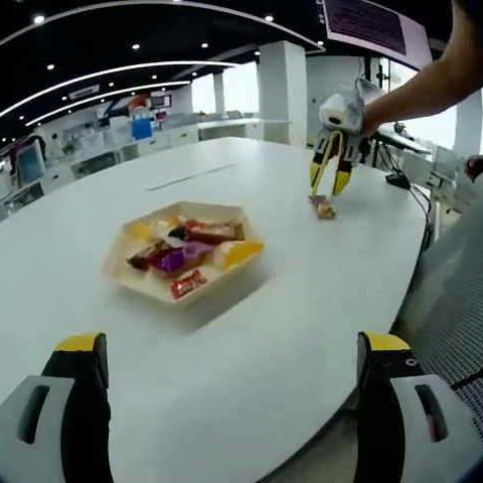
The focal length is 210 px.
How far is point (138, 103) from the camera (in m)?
5.158
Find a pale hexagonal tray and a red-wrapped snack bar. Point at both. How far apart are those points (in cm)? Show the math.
Pale hexagonal tray: pixel (144, 282), depth ≈ 24.1 cm
Red-wrapped snack bar: pixel (184, 286), depth ≈ 22.3 cm
Difference in the image plane ≈ 5.5 cm
Depth difference = 24.1 - 22.3 = 1.8 cm
Straight-line distance = √(difference in the image plane² + depth difference²) = √(5.5² + 1.8²) = 5.8 cm
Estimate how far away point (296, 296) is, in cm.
22.2
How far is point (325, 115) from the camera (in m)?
0.291
